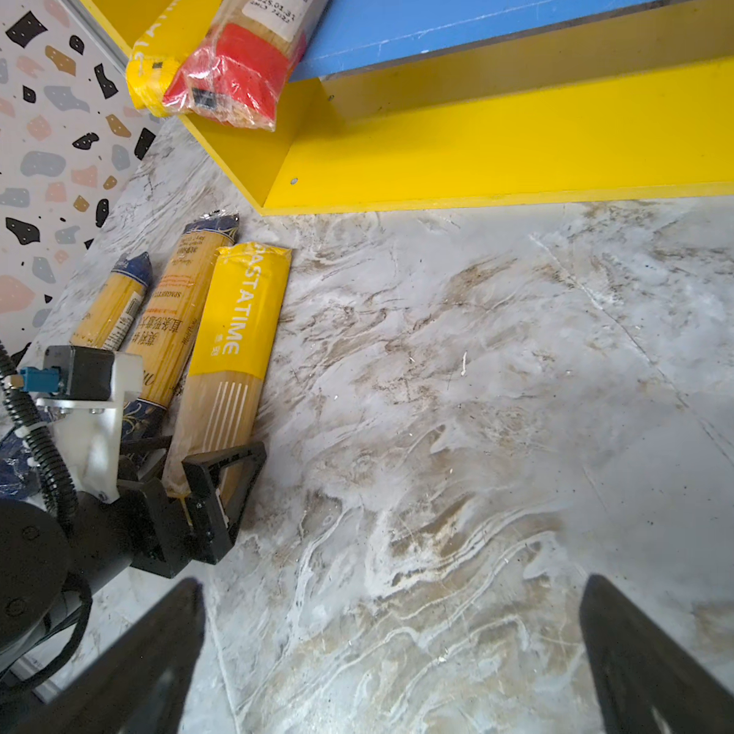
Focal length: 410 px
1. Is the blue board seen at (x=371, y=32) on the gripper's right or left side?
left
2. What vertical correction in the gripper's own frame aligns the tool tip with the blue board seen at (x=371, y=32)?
up: 15.1 centimeters
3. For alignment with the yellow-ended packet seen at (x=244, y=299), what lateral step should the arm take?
left: 13.9 centimeters
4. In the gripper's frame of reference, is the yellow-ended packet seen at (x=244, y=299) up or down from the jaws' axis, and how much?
down: 4.0 centimeters
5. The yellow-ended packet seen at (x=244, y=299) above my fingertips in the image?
yes
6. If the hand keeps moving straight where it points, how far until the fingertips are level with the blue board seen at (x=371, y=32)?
roughly 28.9 centimeters
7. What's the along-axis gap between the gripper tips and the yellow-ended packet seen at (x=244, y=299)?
roughly 32.1 centimeters
